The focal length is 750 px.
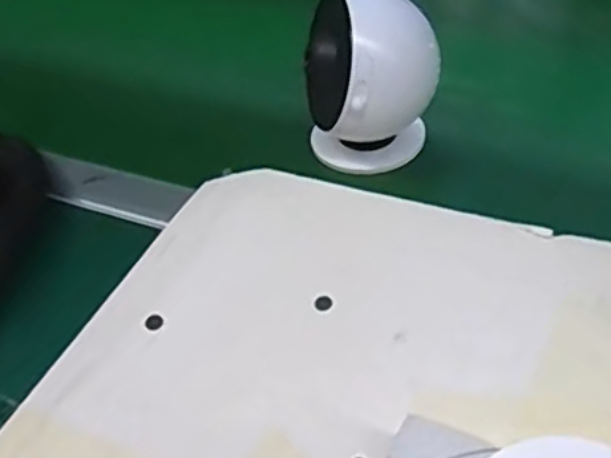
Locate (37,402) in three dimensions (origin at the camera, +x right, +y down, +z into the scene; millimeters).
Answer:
(-145, 94, 435)

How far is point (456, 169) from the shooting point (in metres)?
1.344

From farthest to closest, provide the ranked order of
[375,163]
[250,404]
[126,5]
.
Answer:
[126,5]
[375,163]
[250,404]

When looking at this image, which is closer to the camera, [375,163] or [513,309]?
[513,309]

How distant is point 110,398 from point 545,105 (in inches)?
39.81

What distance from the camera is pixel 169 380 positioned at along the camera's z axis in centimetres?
43.5

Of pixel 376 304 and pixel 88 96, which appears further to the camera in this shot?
pixel 88 96

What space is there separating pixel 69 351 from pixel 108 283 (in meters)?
0.052

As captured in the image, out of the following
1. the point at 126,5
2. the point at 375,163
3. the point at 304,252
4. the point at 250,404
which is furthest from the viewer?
the point at 126,5

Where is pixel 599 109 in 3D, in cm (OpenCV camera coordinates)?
(49.9, -20.3, 120.8)

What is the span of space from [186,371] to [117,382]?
3.9 cm

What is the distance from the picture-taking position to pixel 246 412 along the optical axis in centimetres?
41.3

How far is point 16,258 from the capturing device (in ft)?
1.623

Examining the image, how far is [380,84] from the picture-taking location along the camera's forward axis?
48.4cm

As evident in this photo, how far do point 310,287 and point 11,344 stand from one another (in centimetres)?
17.7

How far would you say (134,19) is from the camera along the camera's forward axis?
88.8cm

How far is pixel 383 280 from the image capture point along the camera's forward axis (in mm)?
456

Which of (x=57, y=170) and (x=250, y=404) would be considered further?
(x=57, y=170)

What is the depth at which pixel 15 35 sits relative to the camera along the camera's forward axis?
88.7 cm

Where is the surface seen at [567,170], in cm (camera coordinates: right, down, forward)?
(46.1, -10.3, 126.5)

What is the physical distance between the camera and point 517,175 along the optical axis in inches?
51.43

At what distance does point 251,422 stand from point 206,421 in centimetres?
2.5

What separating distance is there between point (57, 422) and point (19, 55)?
590mm
